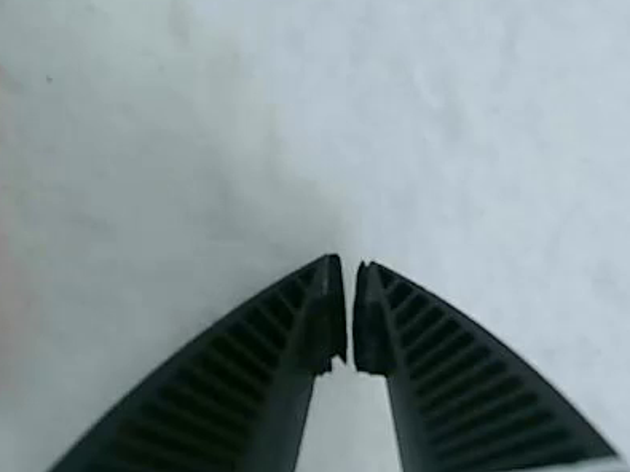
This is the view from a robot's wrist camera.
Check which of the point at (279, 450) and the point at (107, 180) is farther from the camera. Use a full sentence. Between the point at (279, 450) and the point at (107, 180), the more distant from the lens is the point at (107, 180).
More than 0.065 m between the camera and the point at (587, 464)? yes
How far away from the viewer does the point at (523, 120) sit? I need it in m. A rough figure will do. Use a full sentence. The point at (523, 120) sits 0.12 m from the camera.
